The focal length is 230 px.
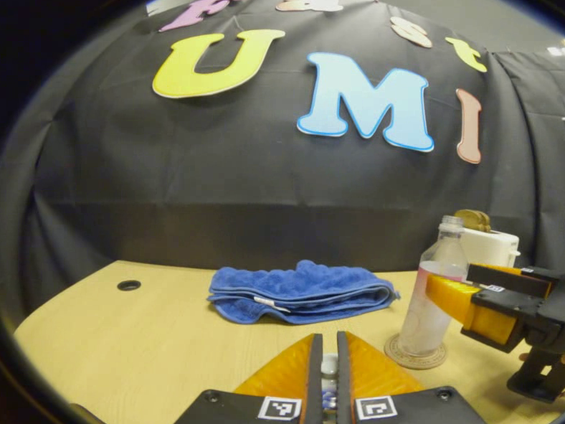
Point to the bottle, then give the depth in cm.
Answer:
(426,322), 19.5 cm

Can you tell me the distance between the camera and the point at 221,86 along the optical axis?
480mm

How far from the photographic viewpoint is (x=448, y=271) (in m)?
0.18

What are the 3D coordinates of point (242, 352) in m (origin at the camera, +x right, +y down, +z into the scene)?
(-0.065, 0.209, 0.252)

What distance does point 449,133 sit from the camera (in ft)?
1.63

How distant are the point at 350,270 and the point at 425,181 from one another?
34.2 centimetres

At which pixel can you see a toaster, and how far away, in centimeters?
(489,245), 31.7 centimeters

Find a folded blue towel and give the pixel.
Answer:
[298,291]

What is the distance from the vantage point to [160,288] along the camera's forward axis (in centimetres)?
42.7

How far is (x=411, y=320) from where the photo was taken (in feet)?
0.70

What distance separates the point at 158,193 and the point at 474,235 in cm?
73.6

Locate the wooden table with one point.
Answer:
(105, 335)

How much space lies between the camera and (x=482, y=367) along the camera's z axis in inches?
5.57

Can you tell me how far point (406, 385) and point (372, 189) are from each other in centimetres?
52.2

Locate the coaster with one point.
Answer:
(415,361)

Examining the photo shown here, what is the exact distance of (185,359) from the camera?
0.722 ft

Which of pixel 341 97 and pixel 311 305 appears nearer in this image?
pixel 311 305

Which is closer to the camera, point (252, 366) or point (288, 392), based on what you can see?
point (288, 392)

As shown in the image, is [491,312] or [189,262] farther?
[189,262]

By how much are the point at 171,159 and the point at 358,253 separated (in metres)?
0.54

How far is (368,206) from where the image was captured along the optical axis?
1.748 ft

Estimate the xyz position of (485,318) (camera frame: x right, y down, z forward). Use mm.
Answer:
(145, 87, 101)
